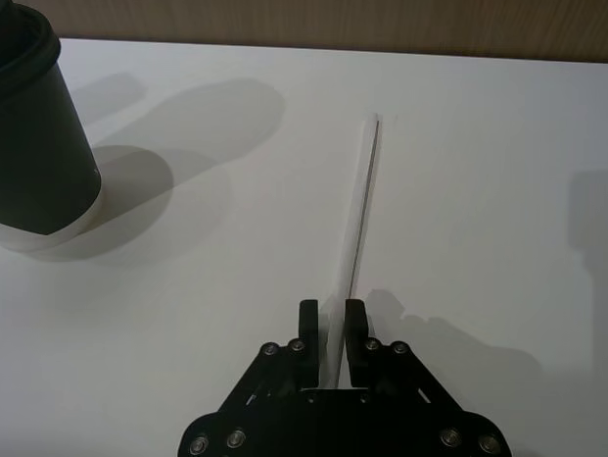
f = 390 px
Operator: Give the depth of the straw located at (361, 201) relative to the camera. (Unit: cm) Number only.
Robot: 23.4
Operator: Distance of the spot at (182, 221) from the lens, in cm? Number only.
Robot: 22.3
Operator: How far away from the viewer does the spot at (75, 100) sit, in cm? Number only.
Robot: 29.5
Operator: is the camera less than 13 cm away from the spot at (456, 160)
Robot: no
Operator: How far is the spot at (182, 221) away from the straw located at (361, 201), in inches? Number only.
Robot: 4.2
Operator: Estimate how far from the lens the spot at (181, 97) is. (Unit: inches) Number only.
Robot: 11.7
